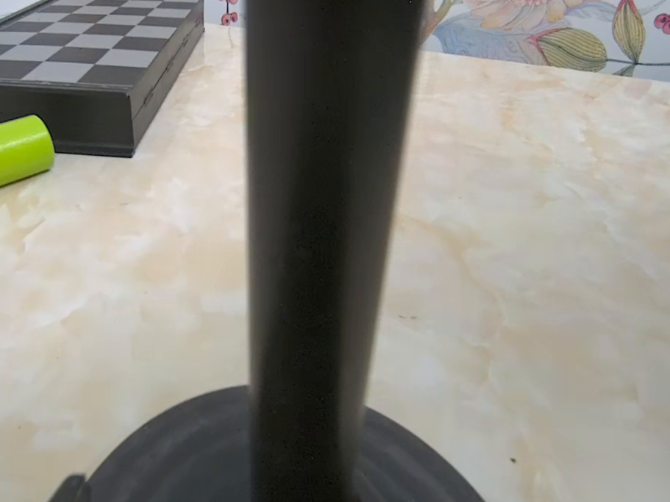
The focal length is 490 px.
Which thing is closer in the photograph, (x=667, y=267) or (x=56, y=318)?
(x=56, y=318)

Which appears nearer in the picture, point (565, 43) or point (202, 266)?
point (202, 266)

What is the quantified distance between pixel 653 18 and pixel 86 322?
0.590 metres

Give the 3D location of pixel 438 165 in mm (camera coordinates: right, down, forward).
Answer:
(59, -50, 322)

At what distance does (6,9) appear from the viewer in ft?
1.597

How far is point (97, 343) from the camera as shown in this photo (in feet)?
0.551

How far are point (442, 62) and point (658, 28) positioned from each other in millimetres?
212

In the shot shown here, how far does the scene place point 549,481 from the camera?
16.3 centimetres

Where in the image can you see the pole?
(323,251)

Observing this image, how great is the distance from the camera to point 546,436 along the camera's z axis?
176mm

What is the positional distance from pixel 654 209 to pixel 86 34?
15.13 inches

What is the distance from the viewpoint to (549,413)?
0.183m

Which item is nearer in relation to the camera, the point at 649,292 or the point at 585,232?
the point at 649,292

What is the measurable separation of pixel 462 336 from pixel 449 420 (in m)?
0.039

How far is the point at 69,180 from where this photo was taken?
25.2cm

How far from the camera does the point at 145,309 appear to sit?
0.185 meters

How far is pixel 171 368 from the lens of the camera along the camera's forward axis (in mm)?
166

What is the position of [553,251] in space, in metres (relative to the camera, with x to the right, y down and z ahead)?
(0.097, -0.001, 0.262)
